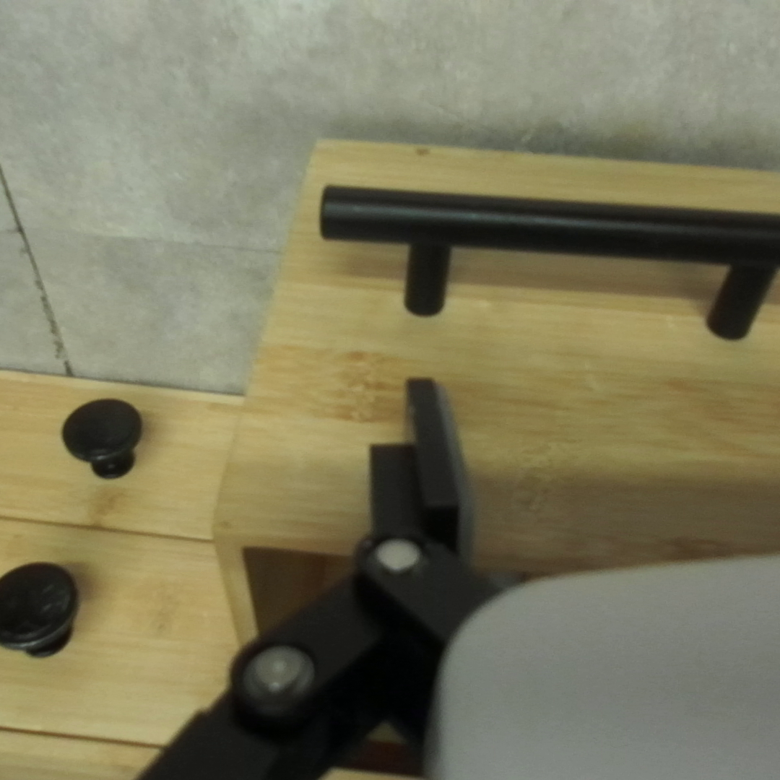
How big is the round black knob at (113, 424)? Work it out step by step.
Actual size ≈ 2.9 cm
Opposite edges: (85, 460), (130, 405)
Size in pixels = √((130 − 85)² + (460 − 405)²) = 71 px
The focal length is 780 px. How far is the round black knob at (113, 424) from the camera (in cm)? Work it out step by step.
Distance from the camera = focal length × actual size ÷ size in pixels = 780 × 2.9 ÷ 71 = 31.9 cm
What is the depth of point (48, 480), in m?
0.314
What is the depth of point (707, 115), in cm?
24.1
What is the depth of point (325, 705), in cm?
9.6
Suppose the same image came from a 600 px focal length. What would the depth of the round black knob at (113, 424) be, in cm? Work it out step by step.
Distance from the camera = focal length × actual size ÷ size in pixels = 600 × 2.9 ÷ 71 = 24.5 cm
